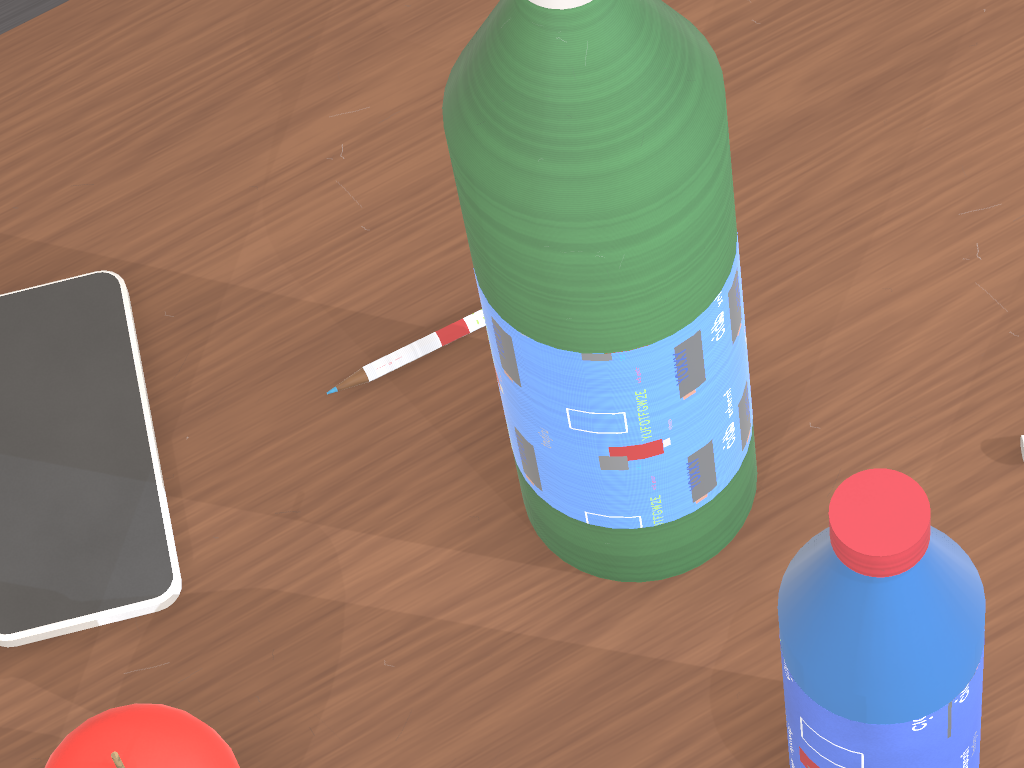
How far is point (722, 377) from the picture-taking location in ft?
3.420

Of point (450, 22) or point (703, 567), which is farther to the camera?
point (450, 22)

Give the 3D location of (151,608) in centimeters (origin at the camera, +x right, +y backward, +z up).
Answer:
(-13.3, -113.7, -8.3)

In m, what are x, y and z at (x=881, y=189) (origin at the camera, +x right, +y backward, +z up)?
(0.145, -1.207, 0.076)

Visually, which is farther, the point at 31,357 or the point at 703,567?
the point at 31,357

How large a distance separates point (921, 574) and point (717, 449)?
0.159 metres

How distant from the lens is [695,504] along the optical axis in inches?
42.92

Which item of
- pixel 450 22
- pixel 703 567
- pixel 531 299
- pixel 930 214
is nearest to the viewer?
pixel 531 299

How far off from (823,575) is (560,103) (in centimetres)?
16.4

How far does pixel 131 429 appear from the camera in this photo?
1.176m

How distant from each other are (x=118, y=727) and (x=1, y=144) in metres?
0.319

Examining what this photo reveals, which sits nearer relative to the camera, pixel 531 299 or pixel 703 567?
pixel 531 299

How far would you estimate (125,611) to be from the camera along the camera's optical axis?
113.6 cm

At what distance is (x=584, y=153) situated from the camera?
921mm

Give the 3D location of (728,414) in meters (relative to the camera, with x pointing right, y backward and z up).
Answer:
(0.075, -1.065, -0.011)

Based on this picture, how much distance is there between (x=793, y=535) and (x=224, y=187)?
28.1cm

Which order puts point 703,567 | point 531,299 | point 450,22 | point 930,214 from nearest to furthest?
point 531,299 < point 703,567 < point 930,214 < point 450,22

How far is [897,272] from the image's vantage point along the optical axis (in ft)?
3.891

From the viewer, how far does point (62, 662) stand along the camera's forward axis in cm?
113.5

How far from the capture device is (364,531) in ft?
3.775

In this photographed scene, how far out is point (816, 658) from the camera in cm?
94.7

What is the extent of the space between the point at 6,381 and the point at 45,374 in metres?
0.015
